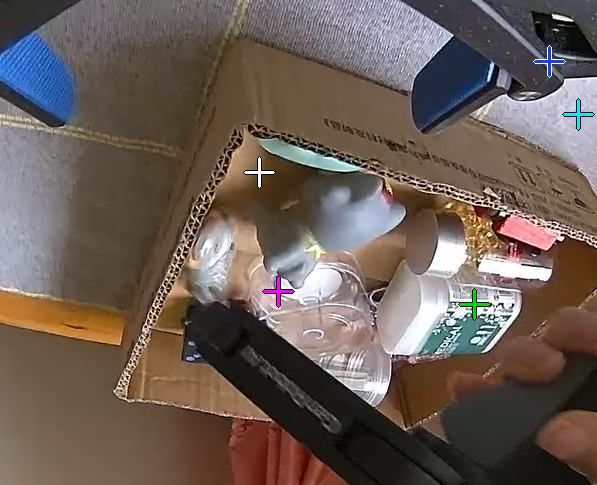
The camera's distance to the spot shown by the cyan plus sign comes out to 28.9 cm.
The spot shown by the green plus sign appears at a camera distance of 31.8 cm.
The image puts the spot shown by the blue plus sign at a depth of 8.0 cm.
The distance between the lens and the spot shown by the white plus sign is 28.1 cm.
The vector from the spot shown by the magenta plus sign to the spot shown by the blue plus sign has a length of 27.2 cm.
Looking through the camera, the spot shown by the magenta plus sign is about 33.8 cm away.
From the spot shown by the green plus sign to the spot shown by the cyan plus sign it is 13.7 cm.
